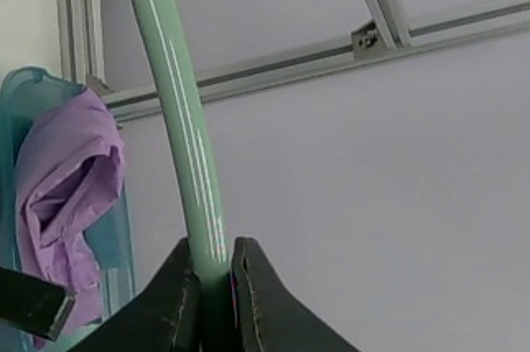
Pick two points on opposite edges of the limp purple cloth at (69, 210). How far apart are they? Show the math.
Real span ~ 9.5 cm
Edges: (17, 210), (107, 210)
Apparent span = 107 - 17 = 90 px
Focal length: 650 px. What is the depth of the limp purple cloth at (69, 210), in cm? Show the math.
Distance = focal length * real span / apparent span = 650 * 9.5 / 90 = 68.6 cm
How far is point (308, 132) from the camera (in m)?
0.975
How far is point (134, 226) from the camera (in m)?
1.055
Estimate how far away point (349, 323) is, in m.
0.900
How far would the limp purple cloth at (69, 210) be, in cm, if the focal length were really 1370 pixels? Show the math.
Distance = focal length * real span / apparent span = 1370 * 9.5 / 90 = 144.6 cm
